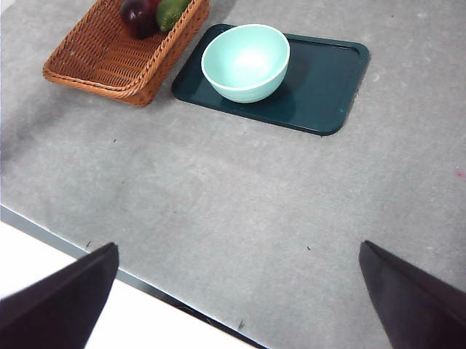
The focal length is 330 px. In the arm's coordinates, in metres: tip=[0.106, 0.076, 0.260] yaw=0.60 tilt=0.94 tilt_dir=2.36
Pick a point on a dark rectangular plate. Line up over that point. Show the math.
Dark rectangular plate: at (311, 102)
Spot straight below the gripper: (299, 329)
Error right in the image: about 0.042 m
Error up in the image: about 0.279 m
Image right, in the arm's axes = (cos(yaw), sin(yaw)) = (cos(0.60), sin(0.60)) = (0.825, 0.565)
Image up, in the arm's axes = (-sin(yaw), cos(yaw)) = (-0.565, 0.825)
Move = error right * image right + error up * image up = 0.042 * (0.825, 0.565) + 0.279 * (-0.565, 0.825) = (-0.123, 0.254) m
Target = tip + move = (0.106, 0.076) + (-0.123, 0.254) = (-0.017, 0.330) m
Distance to move = sqrt((-0.123)^2 + 0.254^2) = 0.282 m
Already lined up (within 0.02 m)? 0.282 >= 0.02, so no
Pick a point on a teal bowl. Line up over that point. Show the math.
Teal bowl: at (245, 61)
Spot straight below the gripper: (299, 329)
Error right in the image: about -0.045 m
Error up in the image: about 0.356 m
Image right, in the arm's axes = (cos(yaw), sin(yaw)) = (cos(0.60), sin(0.60)) = (0.825, 0.565)
Image up, in the arm's axes = (-sin(yaw), cos(yaw)) = (-0.565, 0.825)
Move = error right * image right + error up * image up = -0.045 * (0.825, 0.565) + 0.356 * (-0.565, 0.825) = (-0.238, 0.268) m
Target = tip + move = (0.106, 0.076) + (-0.238, 0.268) = (-0.132, 0.344) m
Distance to move = sqrt((-0.238)^2 + 0.268^2) = 0.358 m
Already lined up (within 0.02 m)? 0.358 >= 0.02, so no
